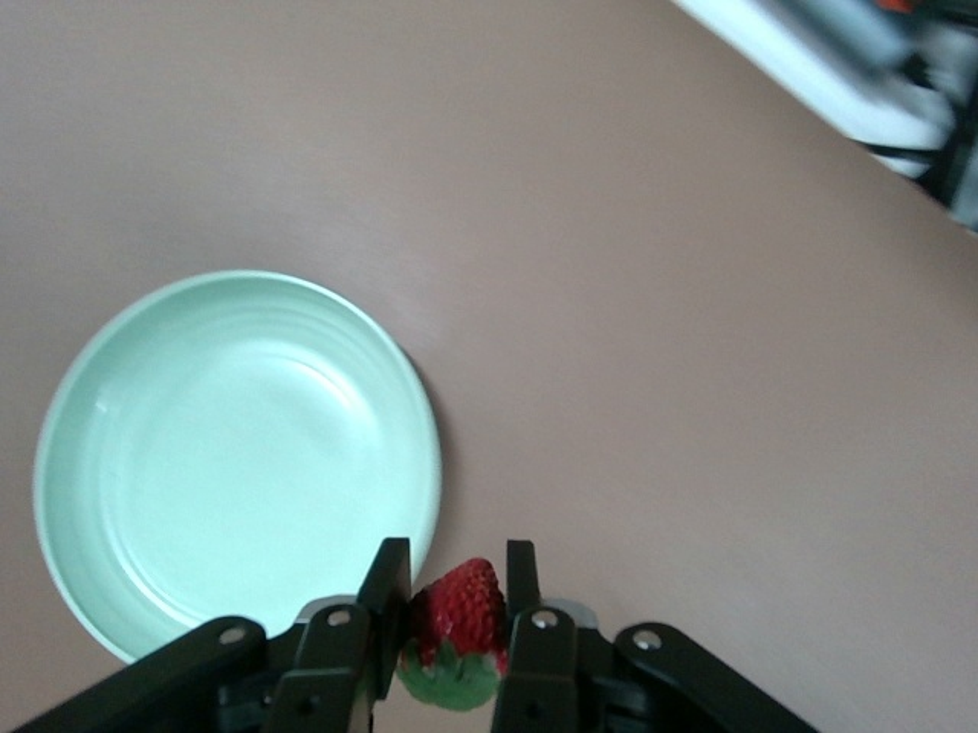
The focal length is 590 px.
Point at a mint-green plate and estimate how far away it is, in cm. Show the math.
Location: (239, 439)
Edges: (41, 536), (418, 377)
Span in pixels = √((418 − 41)² + (536 − 377)²) = 409 px
Physical span ≈ 20.0 cm
Distance from the camera = focal length × physical span ÷ span in pixels = 590 × 20.0 ÷ 409 = 28.9 cm
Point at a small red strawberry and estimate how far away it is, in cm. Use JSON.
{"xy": [453, 655], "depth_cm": 13.1}
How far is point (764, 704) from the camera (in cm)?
9.3
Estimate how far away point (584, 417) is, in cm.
30.2
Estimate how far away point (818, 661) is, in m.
0.280
